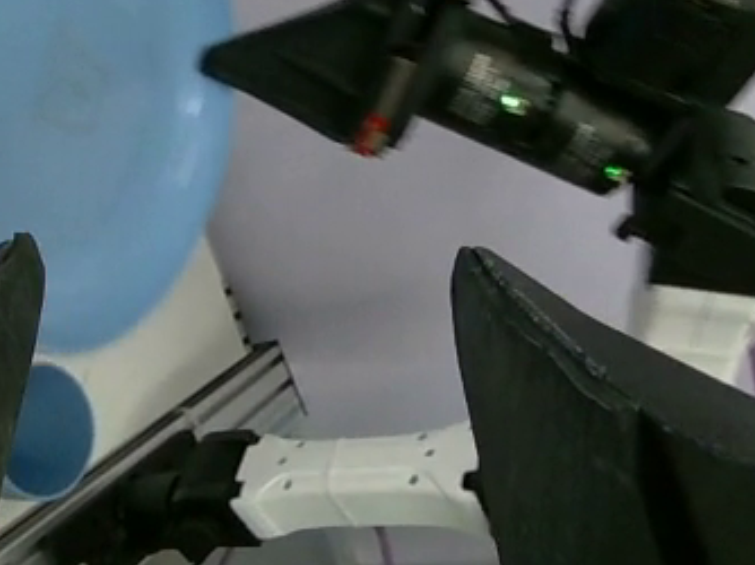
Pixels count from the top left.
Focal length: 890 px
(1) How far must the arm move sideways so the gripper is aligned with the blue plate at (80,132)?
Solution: 3.1 inches to the left
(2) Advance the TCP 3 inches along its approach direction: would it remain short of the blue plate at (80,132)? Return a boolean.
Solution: true
